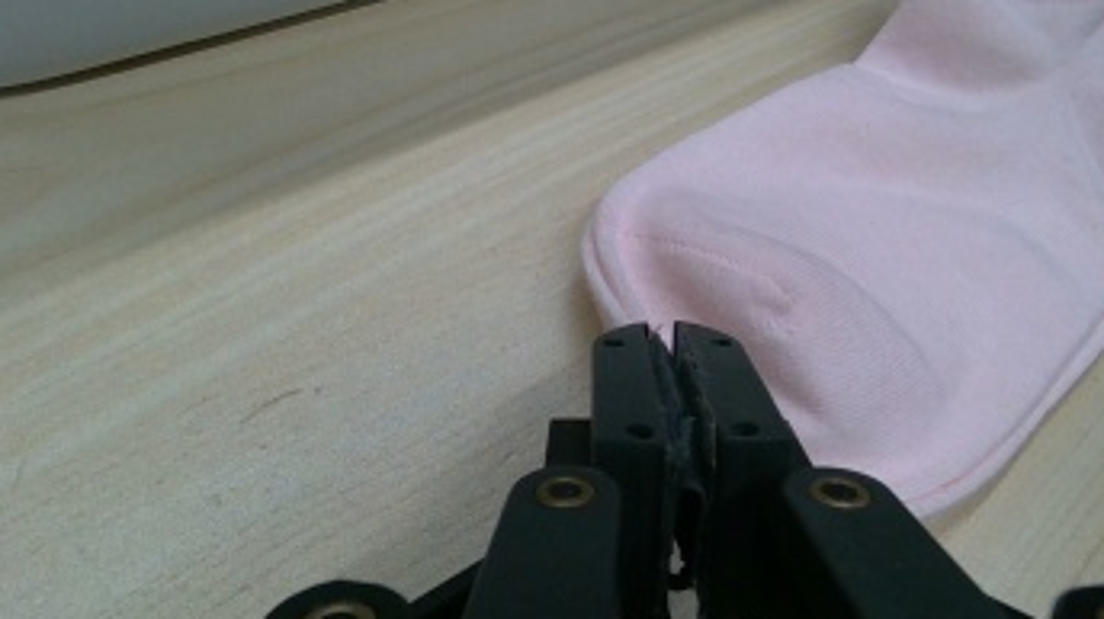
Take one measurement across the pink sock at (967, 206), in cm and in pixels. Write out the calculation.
Actual size ~ 8.6 cm
Endpoints: (833, 68), (1101, 344)
Apparent size = sqrt((1101 - 833)**2 + (344 - 68)**2) = 385 px
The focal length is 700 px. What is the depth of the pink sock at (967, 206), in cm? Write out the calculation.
Distance = focal length * actual size / apparent size = 700 * 8.6 / 385 = 15.6 cm
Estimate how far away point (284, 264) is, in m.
0.118
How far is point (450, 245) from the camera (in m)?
0.127
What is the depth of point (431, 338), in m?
0.116
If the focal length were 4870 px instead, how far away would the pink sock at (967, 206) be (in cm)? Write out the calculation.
Distance = focal length * actual size / apparent size = 4870 * 8.6 / 385 = 108.8 cm
